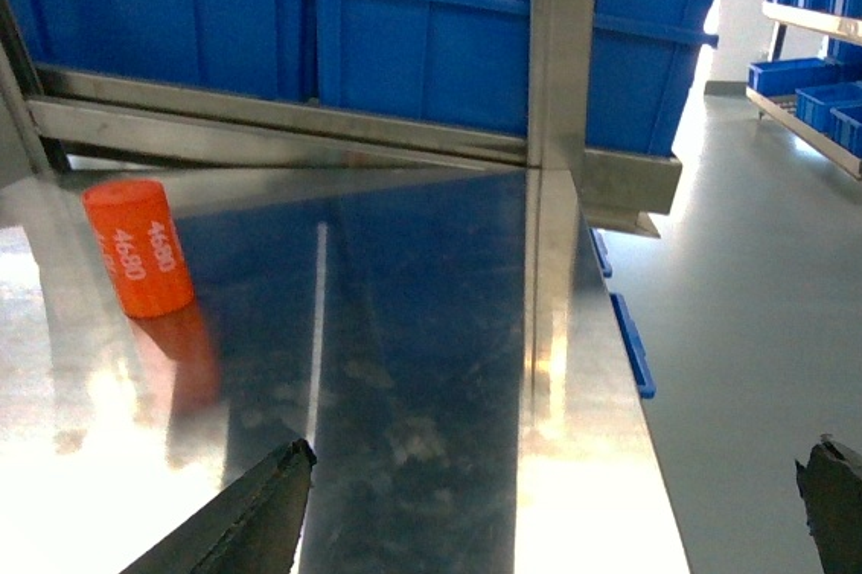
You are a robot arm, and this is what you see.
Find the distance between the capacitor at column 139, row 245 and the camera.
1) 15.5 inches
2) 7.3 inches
1
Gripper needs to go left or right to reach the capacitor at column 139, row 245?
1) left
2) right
1
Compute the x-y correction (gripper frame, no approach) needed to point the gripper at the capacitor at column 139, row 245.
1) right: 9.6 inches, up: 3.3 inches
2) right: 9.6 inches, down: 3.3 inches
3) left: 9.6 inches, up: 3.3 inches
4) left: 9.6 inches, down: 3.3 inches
4
